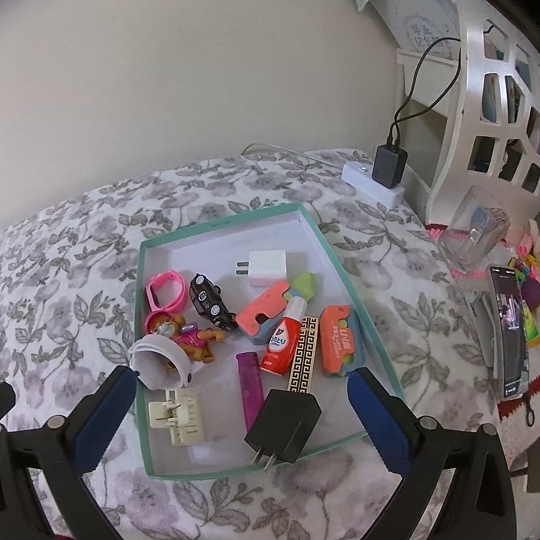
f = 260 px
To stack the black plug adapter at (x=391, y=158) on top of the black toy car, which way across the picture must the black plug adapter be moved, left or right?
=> left
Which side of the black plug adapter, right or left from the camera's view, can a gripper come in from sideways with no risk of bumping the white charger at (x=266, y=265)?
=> right
